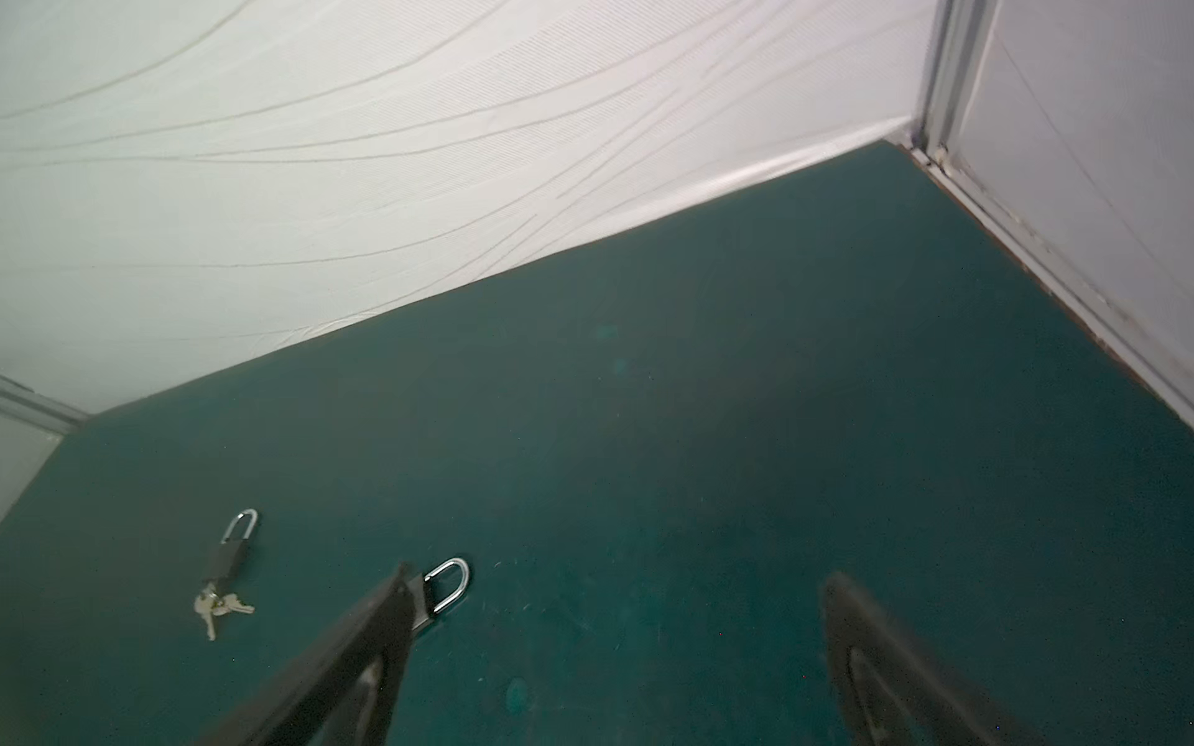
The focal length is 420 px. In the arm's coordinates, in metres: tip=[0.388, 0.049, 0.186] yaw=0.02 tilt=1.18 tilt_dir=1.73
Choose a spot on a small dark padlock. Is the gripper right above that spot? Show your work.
Small dark padlock: pixel (230, 550)
Spot straight below the gripper: (719, 674)
Error right in the image: about -0.409 m
Error up in the image: about 0.095 m
Image right, in the arm's axes = (cos(yaw), sin(yaw)) = (cos(0.02), sin(0.02)) = (1.000, 0.020)
Image up, in the arm's axes = (-sin(yaw), cos(yaw)) = (-0.020, 1.000)
Move = error right * image right + error up * image up = -0.409 * (1.000, 0.020) + 0.095 * (-0.020, 1.000) = (-0.411, 0.087) m
Target = tip + move = (0.388, 0.049) + (-0.411, 0.087) = (-0.023, 0.136) m
Distance to move = sqrt((-0.411)^2 + 0.087^2) = 0.420 m
Lined up (within 0.02 m)? 0.420 >= 0.02, so no
